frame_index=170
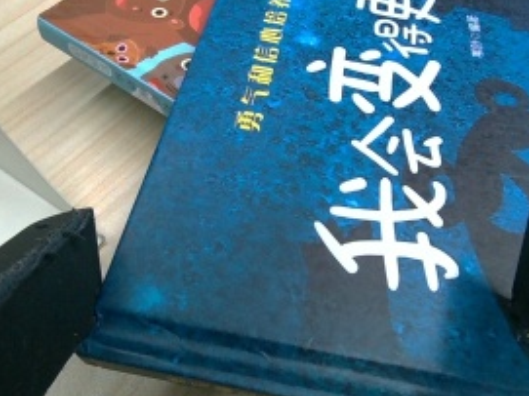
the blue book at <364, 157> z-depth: 10.2 cm
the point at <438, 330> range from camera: 8.2 cm
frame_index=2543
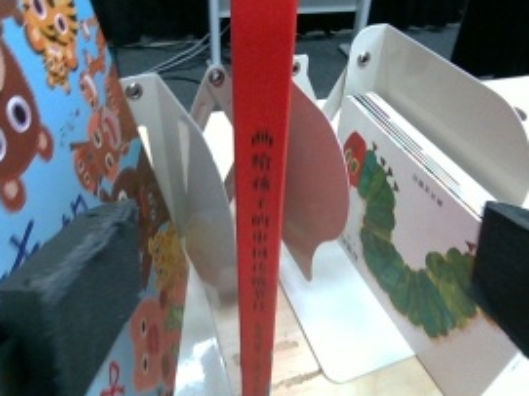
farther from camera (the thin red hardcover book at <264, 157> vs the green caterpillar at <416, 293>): the green caterpillar
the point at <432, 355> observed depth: 26.8 cm
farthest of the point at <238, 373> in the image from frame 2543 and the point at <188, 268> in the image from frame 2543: the point at <188, 268> in the image from frame 2543
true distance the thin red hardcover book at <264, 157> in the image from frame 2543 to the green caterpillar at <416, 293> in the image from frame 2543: 21.3 cm
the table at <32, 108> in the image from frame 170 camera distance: 17.0 cm
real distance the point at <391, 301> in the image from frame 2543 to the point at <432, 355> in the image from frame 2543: 4.4 cm
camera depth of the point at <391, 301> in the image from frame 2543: 29.8 cm
